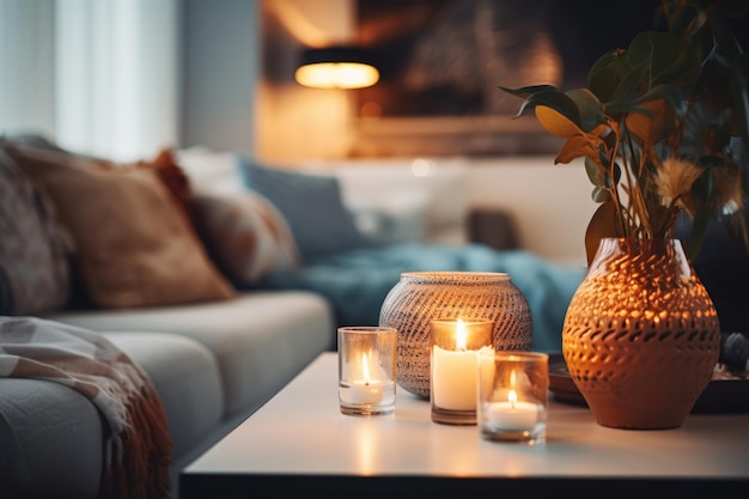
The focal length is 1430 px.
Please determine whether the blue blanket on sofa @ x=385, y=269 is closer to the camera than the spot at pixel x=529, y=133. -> Yes.
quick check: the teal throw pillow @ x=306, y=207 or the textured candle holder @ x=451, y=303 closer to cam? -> The textured candle holder is the nearer one.
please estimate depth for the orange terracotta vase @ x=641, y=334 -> Approximately 177cm.
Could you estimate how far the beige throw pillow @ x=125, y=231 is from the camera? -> The depth is 288cm.
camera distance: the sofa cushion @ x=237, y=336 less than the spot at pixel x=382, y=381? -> No.
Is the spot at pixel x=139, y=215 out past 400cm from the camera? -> No.
